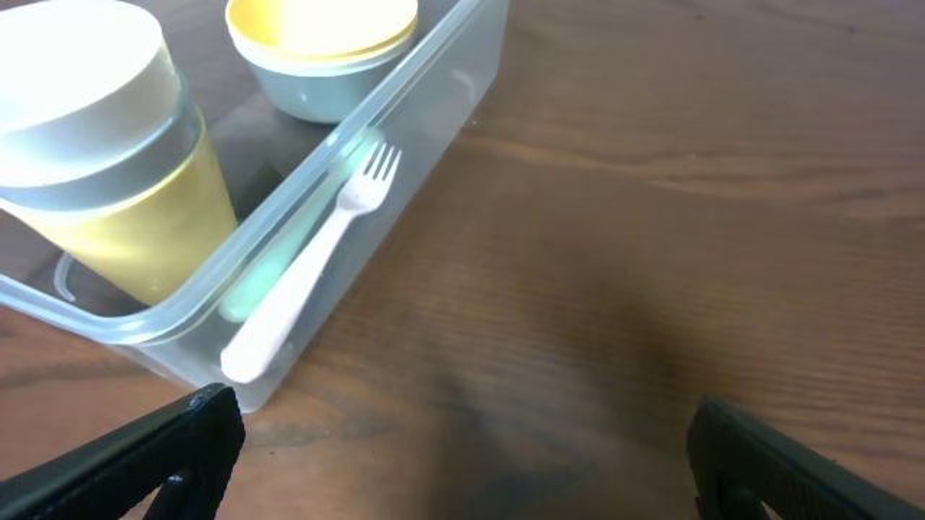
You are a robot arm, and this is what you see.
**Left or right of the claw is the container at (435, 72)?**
left

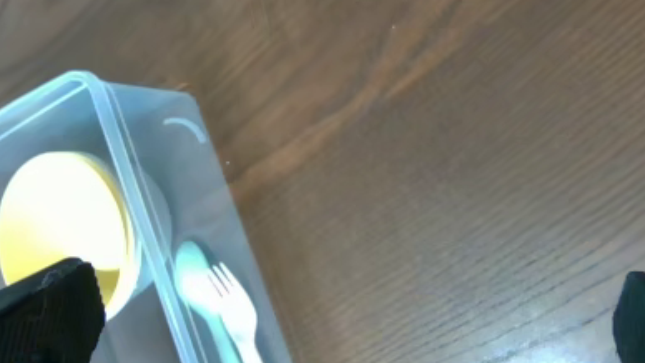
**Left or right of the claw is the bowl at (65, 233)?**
left

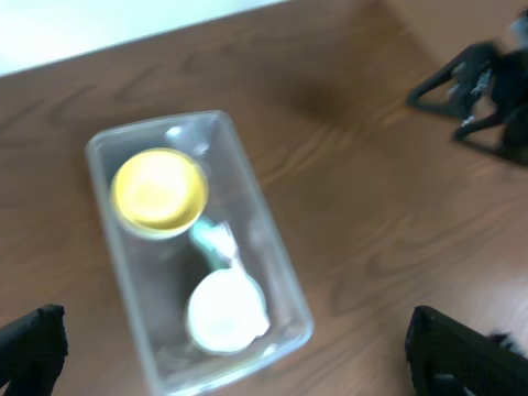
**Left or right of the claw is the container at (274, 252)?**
right

